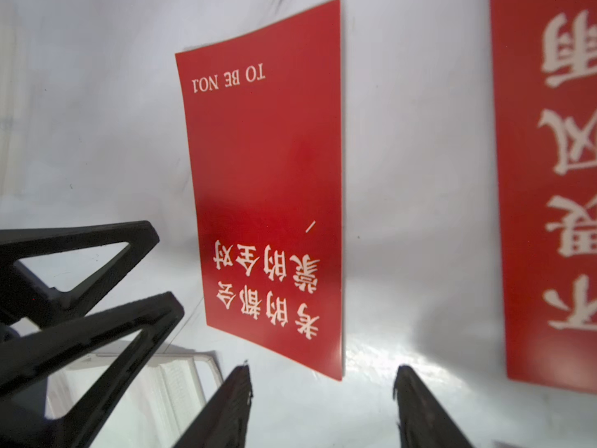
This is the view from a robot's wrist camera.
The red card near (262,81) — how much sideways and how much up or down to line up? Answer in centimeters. 2.7 to the left; 8.7 up
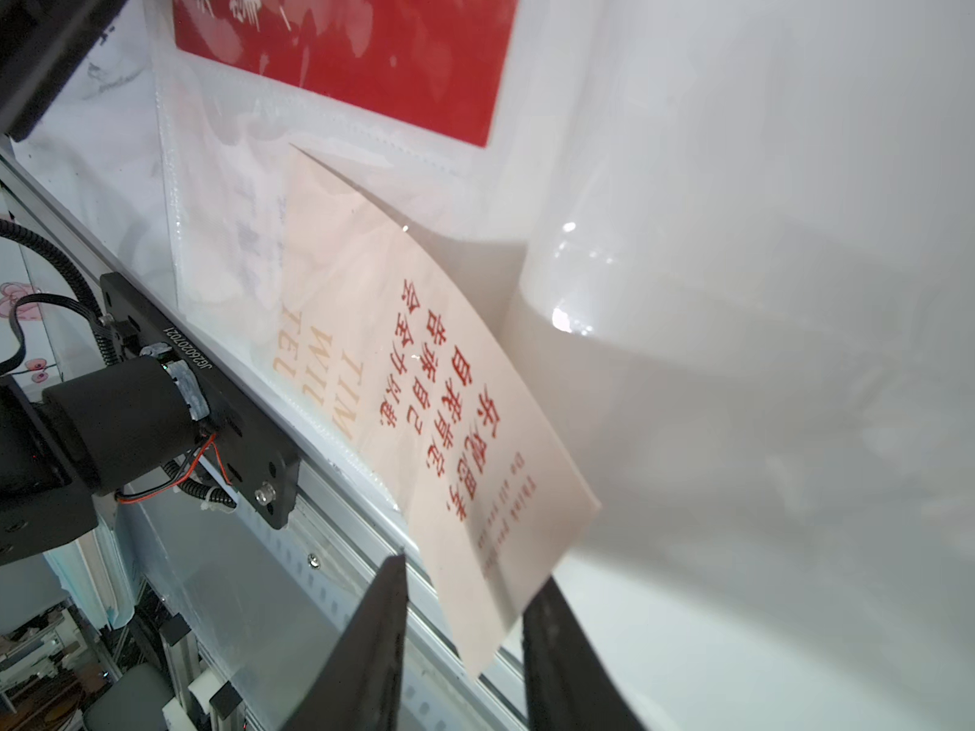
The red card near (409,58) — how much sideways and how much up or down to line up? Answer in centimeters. 1.3 to the left; 10.3 up
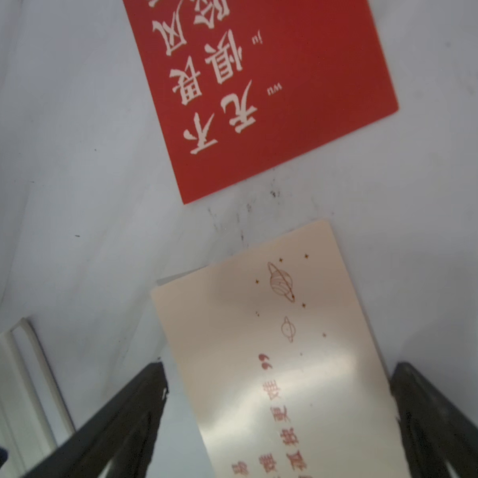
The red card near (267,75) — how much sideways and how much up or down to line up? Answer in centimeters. 0.4 to the left; 9.1 up
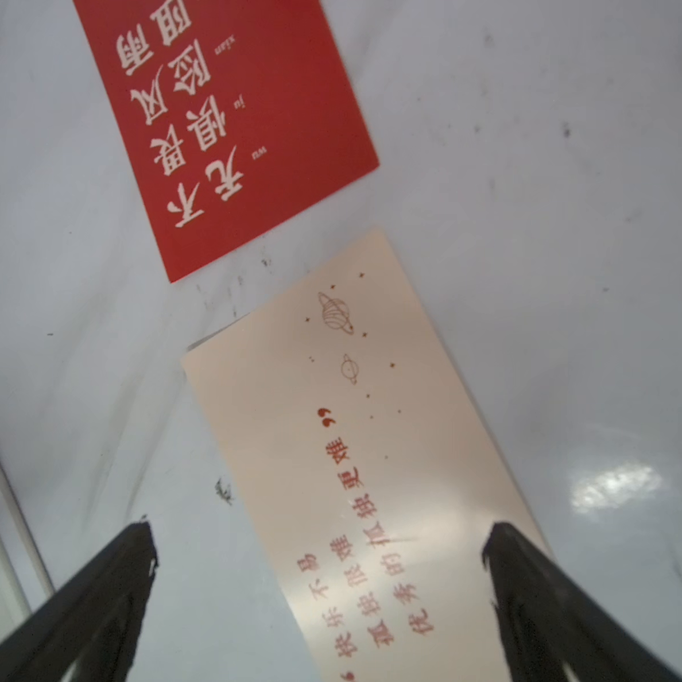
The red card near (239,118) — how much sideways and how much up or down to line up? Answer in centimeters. 3.1 to the left; 9.0 up
